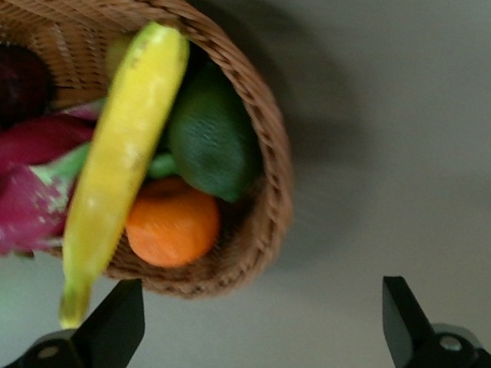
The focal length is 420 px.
Measuring the long curved bright yellow banana's sideways offset from the gripper along the camera's left-to-right axis, is it positive or negative?
a) positive
b) negative
Answer: b) negative
Suppose a robot must pull the long curved bright yellow banana, not push it, so it lines up with the image centre. Which side of the long curved bright yellow banana should the gripper hold, left or right?
a) right
b) left
Answer: a) right
